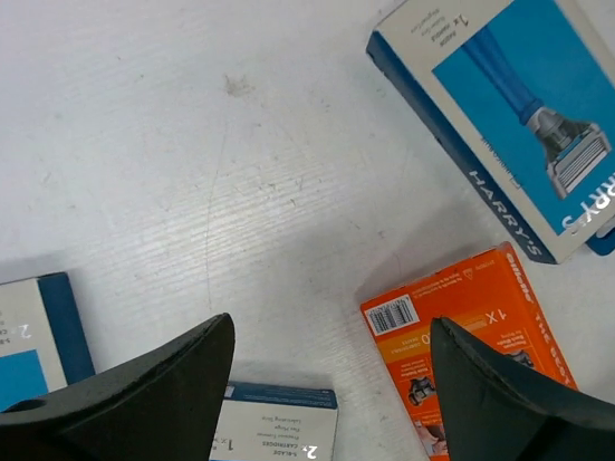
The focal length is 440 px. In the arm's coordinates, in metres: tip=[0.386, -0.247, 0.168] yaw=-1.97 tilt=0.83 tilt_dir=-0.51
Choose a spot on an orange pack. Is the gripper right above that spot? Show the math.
Orange pack: at (486, 293)
Spot straight below the gripper: (316, 284)
Gap right in the picture ≈ 0.092 m
Gap up in the picture ≈ 0.001 m
Picture right, in the arm's axes = (cos(yaw), sin(yaw)) = (cos(-1.97), sin(-1.97)) = (-0.389, -0.921)
Picture up, in the arm's axes = (-sin(yaw), cos(yaw)) = (0.921, -0.389)
Move = gap right × picture right + gap up × picture up = 0.092 × (-0.389, -0.921) + 0.001 × (0.921, -0.389) = (-0.035, -0.085) m
Target = tip + move = (0.386, -0.247) + (-0.035, -0.085) = (0.351, -0.332) m
Length of the move = √((-0.035)² + (-0.085)²) = 0.092 m
Lined up (within 0.02 m)? 0.092 ≥ 0.02, so no
